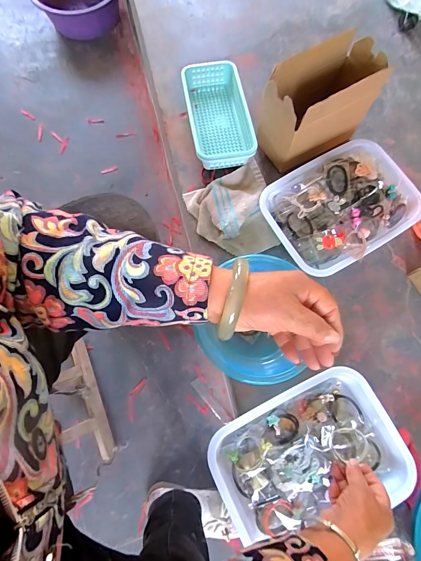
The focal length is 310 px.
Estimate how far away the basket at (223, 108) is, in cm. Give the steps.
Endpoints: (206, 62), (231, 167)
True size ≈ 24.8 cm
Size in pixels = √((231 − 206)² + (167 − 62)²) = 108 px
Depth = focal length × true size / size in pixels = 310 × 24.8 / 108 = 71.2 cm
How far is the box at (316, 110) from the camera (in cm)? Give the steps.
Endpoints: (257, 139), (391, 69)
True size ≈ 30.3 cm
Size in pixels = √((391 − 257)² + (139 − 69)²) = 151 px
Depth = focal length × true size / size in pixels = 310 × 30.3 / 151 = 62.2 cm
